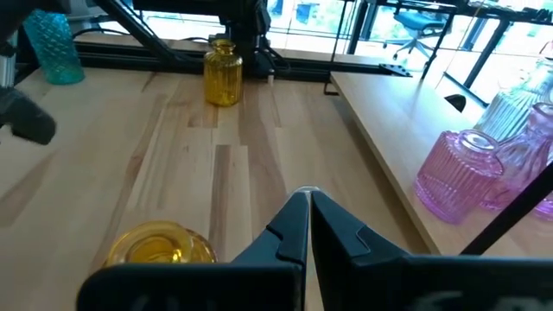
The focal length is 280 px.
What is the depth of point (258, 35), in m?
0.54
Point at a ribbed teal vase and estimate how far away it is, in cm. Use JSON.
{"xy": [45, 25], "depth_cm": 41.4}
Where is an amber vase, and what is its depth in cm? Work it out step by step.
Pixel: (221, 60)
Edges: (223, 39), (223, 105)
Apparent size = 105 - 39 = 66 px
Real size ≈ 10.4 cm
Distance from the camera = focal length × real size / apparent size = 280 × 10.4 / 66 = 44.1 cm
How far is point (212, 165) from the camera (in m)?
0.36
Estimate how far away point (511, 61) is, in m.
3.36
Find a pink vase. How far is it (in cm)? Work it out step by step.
Pixel: (461, 169)
Edges: (429, 209), (485, 134)
Apparent size = √((485 - 429)² + (209 - 134)²) = 94 px
Real size ≈ 8.8 cm
Distance from the camera = focal length × real size / apparent size = 280 × 8.8 / 94 = 26.2 cm
